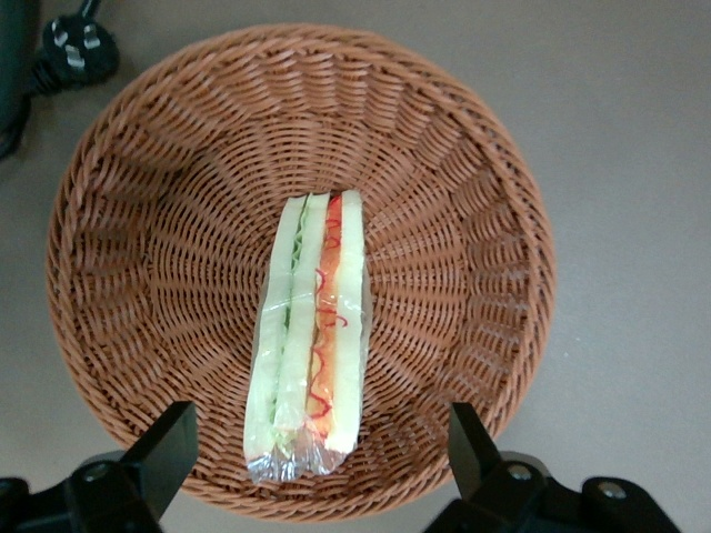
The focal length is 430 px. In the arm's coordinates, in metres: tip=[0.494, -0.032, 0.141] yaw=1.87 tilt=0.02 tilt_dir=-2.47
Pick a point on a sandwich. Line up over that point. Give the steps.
Sandwich: at (310, 353)
Spot straight below the gripper: (331, 380)
Error right in the image ≈ -0.010 m
Error up in the image ≈ 0.011 m
Image right, in the arm's axes = (cos(yaw), sin(yaw)) = (cos(1.87), sin(1.87)) = (-0.295, 0.956)
Image up, in the arm's axes = (-sin(yaw), cos(yaw)) = (-0.956, -0.295)
Move = error right × image right + error up × image up = -0.010 × (-0.295, 0.956) + 0.011 × (-0.956, -0.295) = (-0.008, -0.013) m
Target = tip + move = (0.494, -0.032) + (-0.008, -0.013) = (0.486, -0.045) m
Length of the move = √((-0.008)² + (-0.013)²) = 0.015 m
Already lined up (within 0.02 m)? 0.015 < 0.02, so yes
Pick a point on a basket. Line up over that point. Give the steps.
Basket: at (132, 222)
Spot straight below the gripper: (331, 380)
Error right in the image ≈ -0.131 m
Error up in the image ≈ 0.070 m
Image right, in the arm's axes = (cos(yaw), sin(yaw)) = (cos(1.87), sin(1.87)) = (-0.295, 0.956)
Image up, in the arm's axes = (-sin(yaw), cos(yaw)) = (-0.956, -0.295)
Move = error right × image right + error up × image up = -0.131 × (-0.295, 0.956) + 0.070 × (-0.956, -0.295) = (-0.028, -0.146) m
Target = tip + move = (0.494, -0.032) + (-0.028, -0.146) = (0.466, -0.178) m
Length of the move = √((-0.028)² + (-0.146)²) = 0.149 m
Already lined up (within 0.02 m)? 0.149 ≥ 0.02, so no
